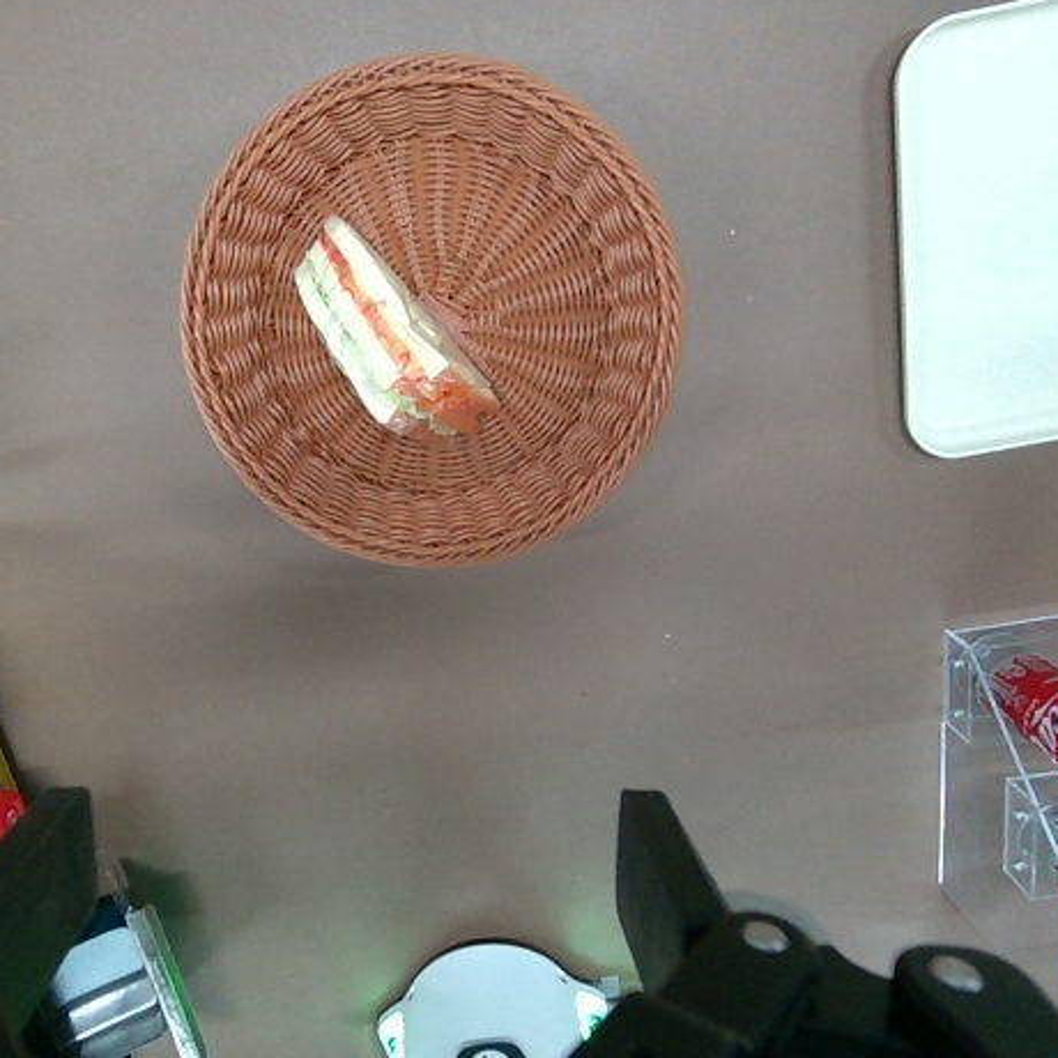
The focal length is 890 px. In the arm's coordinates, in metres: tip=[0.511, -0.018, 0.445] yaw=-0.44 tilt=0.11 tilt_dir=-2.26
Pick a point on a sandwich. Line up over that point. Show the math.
Sandwich: pixel (389, 341)
Where the gripper would land: (424, 418)
Error right in the image ≈ -0.015 m
Error up in the image ≈ 0.059 m
Image right, in the arm's axes = (cos(yaw), sin(yaw)) = (cos(-0.44), sin(-0.44)) = (0.905, -0.426)
Image up, in the arm's axes = (-sin(yaw), cos(yaw)) = (0.426, 0.905)
Move = error right × image right + error up × image up = -0.015 × (0.905, -0.426) + 0.059 × (0.426, 0.905) = (0.012, 0.060) m
Target = tip + move = (0.511, -0.018) + (0.012, 0.060) = (0.523, 0.042) m
Length of the move = √(0.012² + 0.060²) = 0.061 m
Already lined up (within 0.02 m)? 0.061 ≥ 0.02, so no
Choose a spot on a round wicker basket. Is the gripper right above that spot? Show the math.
Round wicker basket: pixel (560, 440)
Where the gripper would land: (424, 418)
Error right in the image ≈ 0.088 m
Error up in the image ≈ -0.011 m
Image right, in the arm's axes = (cos(yaw), sin(yaw)) = (cos(-0.44), sin(-0.44)) = (0.905, -0.426)
Image up, in the arm's axes = (-sin(yaw), cos(yaw)) = (0.426, 0.905)
Move = error right × image right + error up × image up = 0.088 × (0.905, -0.426) + (-0.011) × (0.426, 0.905) = (0.075, -0.047) m
Target = tip + move = (0.511, -0.018) + (0.075, -0.047) = (0.586, -0.065) m
Length of the move = √(0.075² + (-0.047)²) = 0.089 m
Lined up (within 0.02 m)? 0.089 ≥ 0.02, so no
